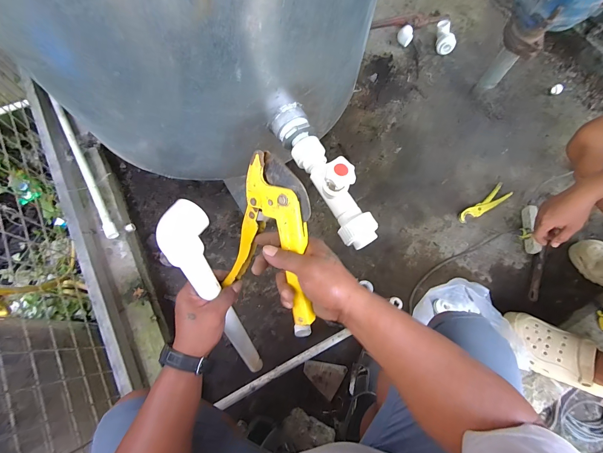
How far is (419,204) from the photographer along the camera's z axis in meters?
0.915

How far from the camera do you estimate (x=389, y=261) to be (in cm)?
86.0

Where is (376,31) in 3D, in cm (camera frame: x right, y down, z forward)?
(28.5, -74.4, 111.4)

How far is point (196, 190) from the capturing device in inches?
36.07

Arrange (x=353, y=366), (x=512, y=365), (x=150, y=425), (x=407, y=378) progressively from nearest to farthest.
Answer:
(x=407, y=378)
(x=150, y=425)
(x=512, y=365)
(x=353, y=366)

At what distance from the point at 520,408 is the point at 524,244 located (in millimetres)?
750

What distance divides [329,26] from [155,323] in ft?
2.430

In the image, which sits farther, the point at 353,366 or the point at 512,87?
the point at 512,87

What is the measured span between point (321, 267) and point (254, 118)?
1.058 feet

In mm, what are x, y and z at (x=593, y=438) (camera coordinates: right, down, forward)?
(973, 706, 973)

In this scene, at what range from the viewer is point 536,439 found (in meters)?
0.257

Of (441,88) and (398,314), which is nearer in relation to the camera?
(398,314)

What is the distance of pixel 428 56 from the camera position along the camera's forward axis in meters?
1.073

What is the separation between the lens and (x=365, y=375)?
72.7 cm

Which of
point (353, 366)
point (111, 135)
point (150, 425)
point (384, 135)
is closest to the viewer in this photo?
point (150, 425)

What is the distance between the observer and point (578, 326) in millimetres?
750

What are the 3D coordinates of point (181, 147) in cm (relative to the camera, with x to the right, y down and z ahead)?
(-23.3, -15.4, 56.8)

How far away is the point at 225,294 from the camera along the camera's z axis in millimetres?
426

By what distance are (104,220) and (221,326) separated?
548 mm

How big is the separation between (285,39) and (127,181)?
0.751m

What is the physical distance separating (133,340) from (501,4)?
66.80 inches

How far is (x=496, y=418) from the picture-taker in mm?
280

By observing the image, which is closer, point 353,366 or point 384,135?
point 353,366
